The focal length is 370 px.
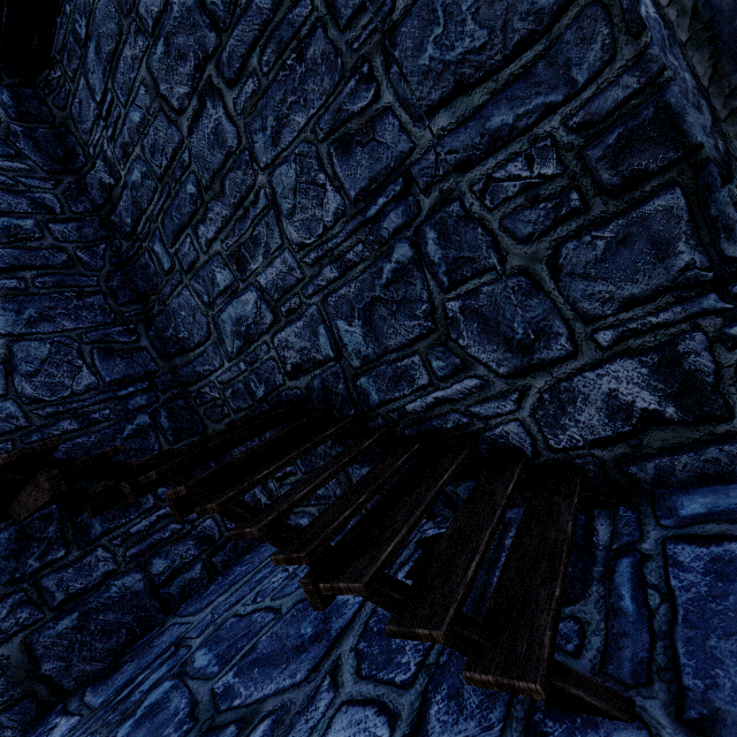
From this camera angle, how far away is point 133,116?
4.57 m

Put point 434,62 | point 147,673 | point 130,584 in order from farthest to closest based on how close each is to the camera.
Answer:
point 130,584 > point 147,673 > point 434,62

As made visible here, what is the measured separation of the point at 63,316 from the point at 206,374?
6.18 ft

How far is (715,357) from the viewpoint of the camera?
7.02ft

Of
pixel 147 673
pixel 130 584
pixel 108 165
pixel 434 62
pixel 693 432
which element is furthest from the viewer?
pixel 108 165

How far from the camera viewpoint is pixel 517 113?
7.75 ft

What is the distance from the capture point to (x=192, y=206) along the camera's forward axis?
4391mm

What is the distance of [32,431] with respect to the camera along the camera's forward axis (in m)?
4.17

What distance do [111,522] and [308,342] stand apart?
323 centimetres

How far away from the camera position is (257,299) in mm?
4199

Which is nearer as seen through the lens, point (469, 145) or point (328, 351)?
point (469, 145)

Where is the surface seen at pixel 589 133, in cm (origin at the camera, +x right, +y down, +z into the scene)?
(131, -140, 219)

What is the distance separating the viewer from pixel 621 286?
2.30 metres

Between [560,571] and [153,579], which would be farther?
[153,579]

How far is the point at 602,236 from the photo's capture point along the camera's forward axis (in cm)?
229

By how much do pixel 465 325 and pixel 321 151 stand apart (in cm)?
198

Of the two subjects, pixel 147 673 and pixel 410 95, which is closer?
pixel 410 95

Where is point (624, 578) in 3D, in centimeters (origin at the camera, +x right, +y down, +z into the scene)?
(136, 111, 195)

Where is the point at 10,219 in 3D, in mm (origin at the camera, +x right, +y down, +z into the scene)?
(-4605, -1921, 4746)

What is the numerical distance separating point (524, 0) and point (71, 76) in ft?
19.9

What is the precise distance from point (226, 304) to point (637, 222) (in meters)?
4.09

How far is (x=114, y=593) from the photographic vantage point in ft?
13.7

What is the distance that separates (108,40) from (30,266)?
2.91m
